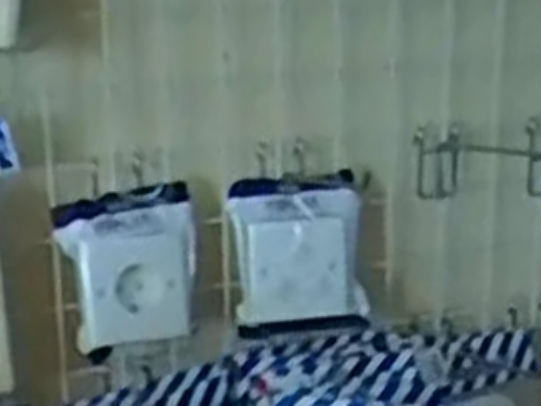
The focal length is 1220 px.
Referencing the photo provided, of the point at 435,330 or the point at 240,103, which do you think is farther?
the point at 435,330

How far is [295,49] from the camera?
1075 mm

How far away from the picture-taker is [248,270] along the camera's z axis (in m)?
1.059

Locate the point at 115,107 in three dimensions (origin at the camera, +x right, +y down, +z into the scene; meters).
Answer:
(-0.127, -0.078, 1.007)

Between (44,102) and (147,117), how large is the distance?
88 mm

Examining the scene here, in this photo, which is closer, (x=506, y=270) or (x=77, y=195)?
(x=77, y=195)

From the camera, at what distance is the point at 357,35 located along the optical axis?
1093 mm

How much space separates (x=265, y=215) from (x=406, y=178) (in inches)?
6.14

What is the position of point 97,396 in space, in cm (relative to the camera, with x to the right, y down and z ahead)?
(-15.0, 16.8, 105.4)

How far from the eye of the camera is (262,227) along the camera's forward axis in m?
1.052

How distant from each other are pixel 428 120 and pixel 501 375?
0.243 meters

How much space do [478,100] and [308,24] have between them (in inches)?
7.26

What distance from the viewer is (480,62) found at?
1.142 m

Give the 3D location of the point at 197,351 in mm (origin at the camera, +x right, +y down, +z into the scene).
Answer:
(-64, 130, 1060)

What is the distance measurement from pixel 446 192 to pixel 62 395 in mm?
400

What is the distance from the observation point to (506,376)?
1.096 m

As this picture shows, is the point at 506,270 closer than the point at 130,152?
No

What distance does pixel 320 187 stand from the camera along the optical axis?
1.050 metres

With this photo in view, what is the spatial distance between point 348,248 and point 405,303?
131 mm

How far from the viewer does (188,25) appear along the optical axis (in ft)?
3.367

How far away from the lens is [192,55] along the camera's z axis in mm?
1031
